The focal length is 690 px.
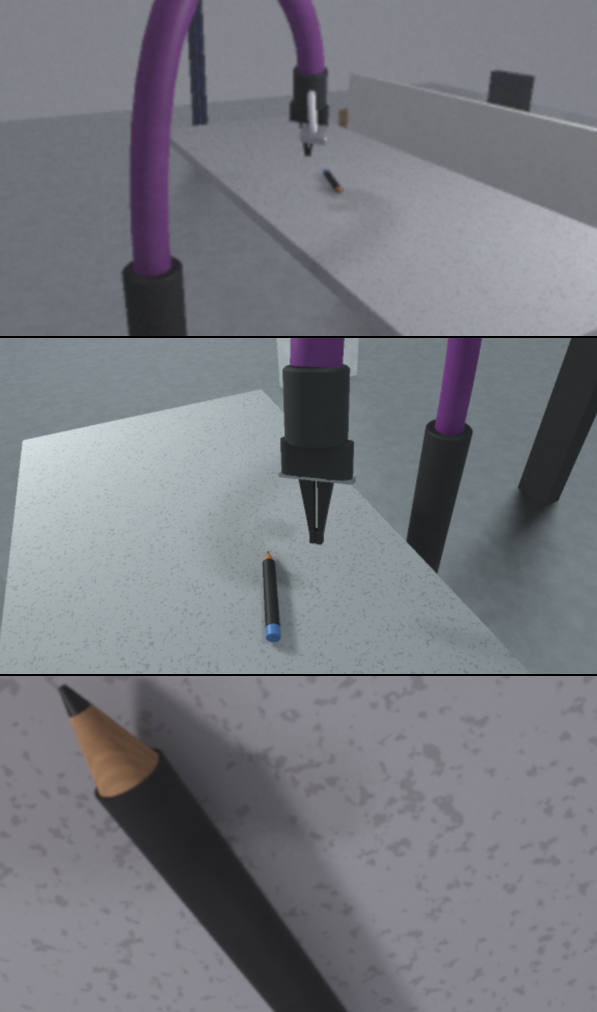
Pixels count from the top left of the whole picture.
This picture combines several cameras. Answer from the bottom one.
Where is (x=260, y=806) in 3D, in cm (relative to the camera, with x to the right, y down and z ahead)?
(-0.9, -0.9, 17.4)

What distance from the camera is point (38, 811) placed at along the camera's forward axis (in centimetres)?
17.5

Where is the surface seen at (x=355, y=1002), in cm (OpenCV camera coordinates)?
(1.9, 5.2, 22.2)

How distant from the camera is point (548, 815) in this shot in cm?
17.7

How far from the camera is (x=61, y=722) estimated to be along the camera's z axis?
6.31 inches

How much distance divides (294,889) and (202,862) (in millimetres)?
36

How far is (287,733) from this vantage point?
162 mm

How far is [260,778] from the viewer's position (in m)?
0.169

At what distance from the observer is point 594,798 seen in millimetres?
174

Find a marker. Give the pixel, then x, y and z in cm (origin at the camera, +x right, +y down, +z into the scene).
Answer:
(214,884), at (-2.0, 1.0, 16.8)

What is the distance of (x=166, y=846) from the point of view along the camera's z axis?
159mm

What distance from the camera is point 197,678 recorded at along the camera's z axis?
0.154 meters
